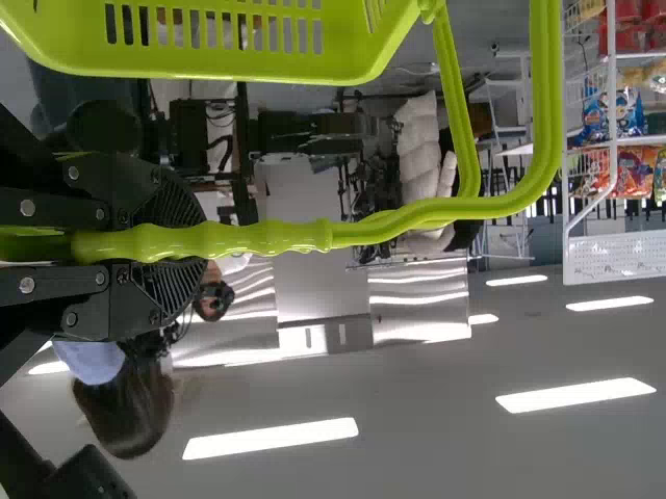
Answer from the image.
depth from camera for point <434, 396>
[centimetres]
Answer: approximately 348.5 cm
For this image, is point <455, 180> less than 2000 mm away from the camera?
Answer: nope
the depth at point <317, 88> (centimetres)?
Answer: approximately 340.3 cm
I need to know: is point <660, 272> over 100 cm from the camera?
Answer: yep
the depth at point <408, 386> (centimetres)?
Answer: approximately 371.4 cm
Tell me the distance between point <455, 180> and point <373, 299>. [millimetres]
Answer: approximately 1379 mm
